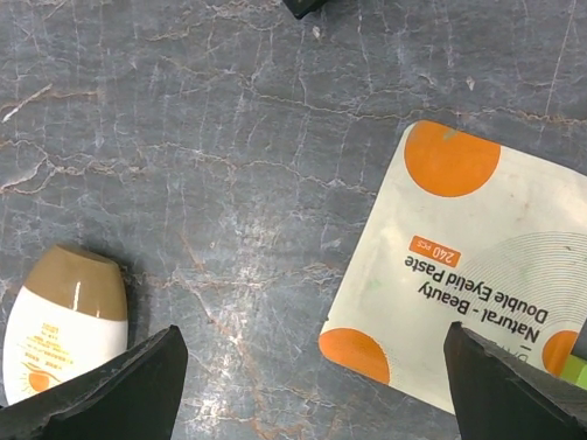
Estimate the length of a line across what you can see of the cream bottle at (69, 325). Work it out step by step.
Physical size ≈ 6.0 cm
Edges: (7, 325), (127, 325)
Size in pixels = 127 − 7 = 120 px
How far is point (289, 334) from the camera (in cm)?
23.4
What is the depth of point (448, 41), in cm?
21.6
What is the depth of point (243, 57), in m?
0.23
